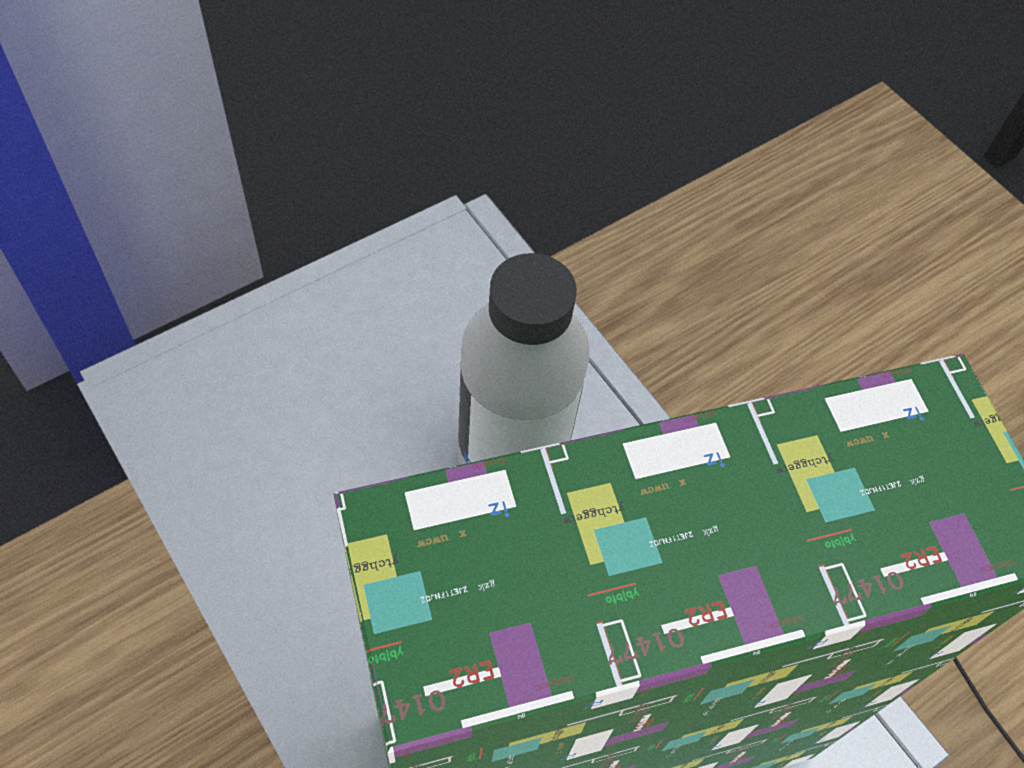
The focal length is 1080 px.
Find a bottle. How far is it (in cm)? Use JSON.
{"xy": [522, 361], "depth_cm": 38.0}
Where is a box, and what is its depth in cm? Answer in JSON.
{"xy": [690, 579], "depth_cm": 23.3}
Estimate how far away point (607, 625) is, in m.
0.227
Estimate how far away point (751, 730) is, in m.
0.314
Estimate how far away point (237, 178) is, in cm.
187.0
